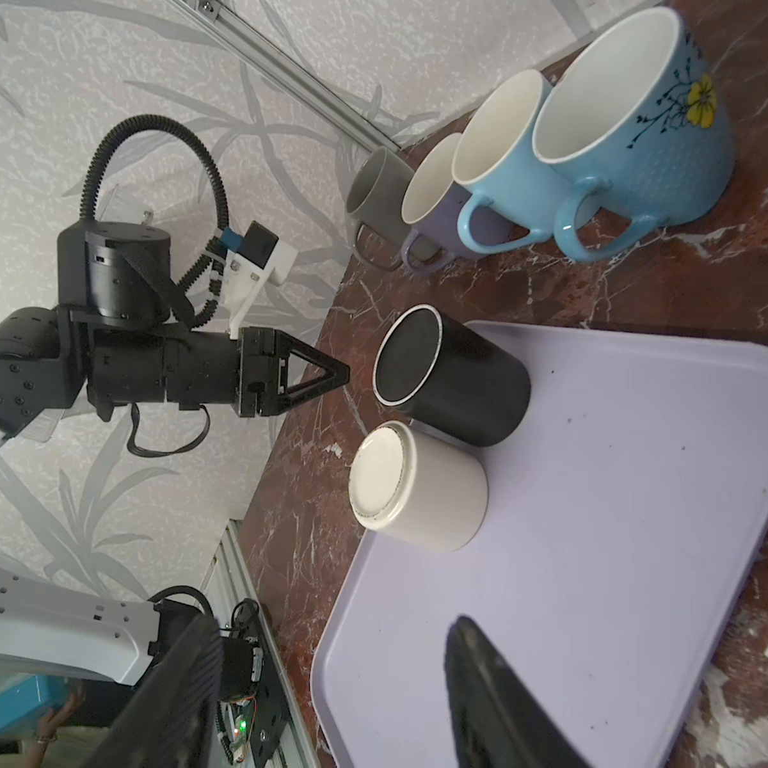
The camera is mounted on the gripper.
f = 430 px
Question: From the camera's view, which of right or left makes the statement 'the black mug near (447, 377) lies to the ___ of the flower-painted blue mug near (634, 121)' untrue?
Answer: right

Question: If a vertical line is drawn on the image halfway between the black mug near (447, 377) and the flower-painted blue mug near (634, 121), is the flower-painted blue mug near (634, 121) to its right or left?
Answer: right

